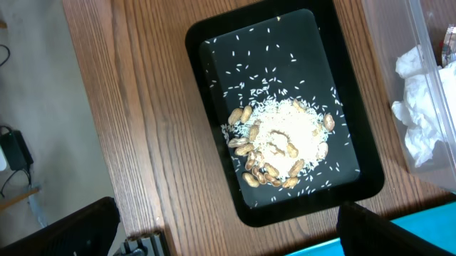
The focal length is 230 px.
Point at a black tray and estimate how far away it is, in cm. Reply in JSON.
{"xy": [306, 33], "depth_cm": 31.7}
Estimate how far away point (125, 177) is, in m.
0.342
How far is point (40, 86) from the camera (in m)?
1.171
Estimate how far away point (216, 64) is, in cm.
32.6
